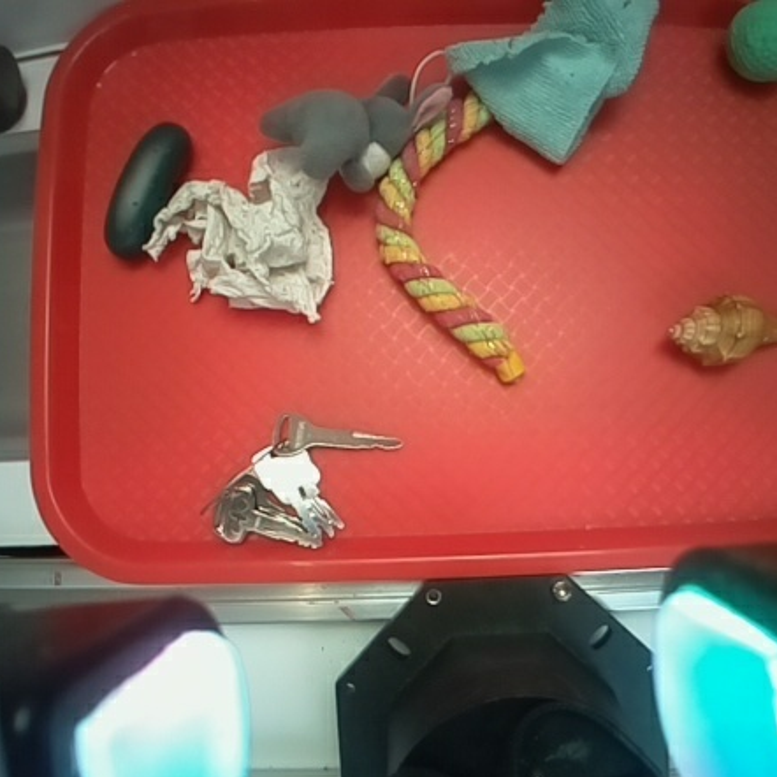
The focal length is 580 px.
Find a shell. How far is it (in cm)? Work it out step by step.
Position in the image: (732, 333)
Edges: (732, 296), (751, 353)
Span in pixels = sqrt((751 - 732)^2 + (353 - 296)^2) = 60 px
Physical span ≈ 2.9 cm
Depth = focal length * physical span / span in pixels = 580 * 2.9 / 60 = 28.0 cm
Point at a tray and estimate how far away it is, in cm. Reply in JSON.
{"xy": [449, 554], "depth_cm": 28.2}
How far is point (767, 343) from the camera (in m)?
0.29
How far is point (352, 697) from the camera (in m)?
0.27
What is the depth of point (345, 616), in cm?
29.5
